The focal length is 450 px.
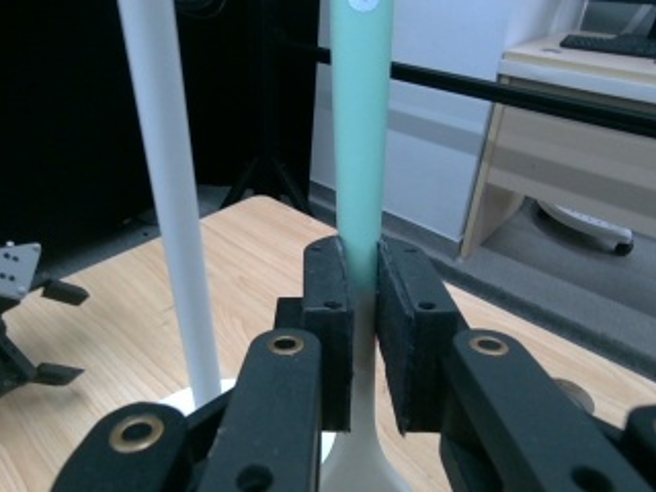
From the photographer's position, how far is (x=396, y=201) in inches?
71.09

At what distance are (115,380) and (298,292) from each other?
0.749 feet

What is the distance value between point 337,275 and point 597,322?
65.01 inches

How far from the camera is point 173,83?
174mm

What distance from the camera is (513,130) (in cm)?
142.0

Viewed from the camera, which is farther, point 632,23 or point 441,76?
point 632,23

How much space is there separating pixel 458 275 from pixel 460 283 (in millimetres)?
45

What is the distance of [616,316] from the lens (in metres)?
1.490

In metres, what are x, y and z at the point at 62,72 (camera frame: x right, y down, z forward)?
(-0.832, -0.543, 1.371)

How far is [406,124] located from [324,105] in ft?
1.254

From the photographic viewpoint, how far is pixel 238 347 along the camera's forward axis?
19.00 inches

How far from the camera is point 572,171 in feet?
4.443

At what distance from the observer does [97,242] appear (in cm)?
170.2

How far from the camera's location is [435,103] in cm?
151.9

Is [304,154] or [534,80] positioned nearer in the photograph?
[534,80]

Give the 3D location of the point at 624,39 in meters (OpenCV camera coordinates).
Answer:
(0.943, -0.656, 1.423)

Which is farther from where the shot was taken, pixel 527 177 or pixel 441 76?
pixel 527 177

